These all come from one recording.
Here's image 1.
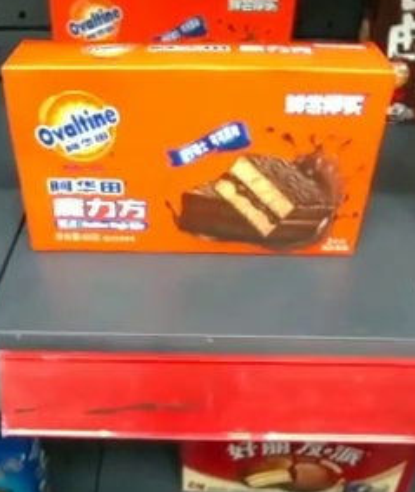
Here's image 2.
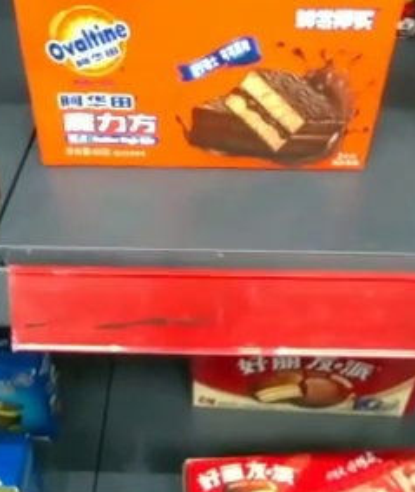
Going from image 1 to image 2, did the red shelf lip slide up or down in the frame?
Up

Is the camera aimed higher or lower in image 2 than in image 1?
Lower

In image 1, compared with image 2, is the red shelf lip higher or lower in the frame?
Lower

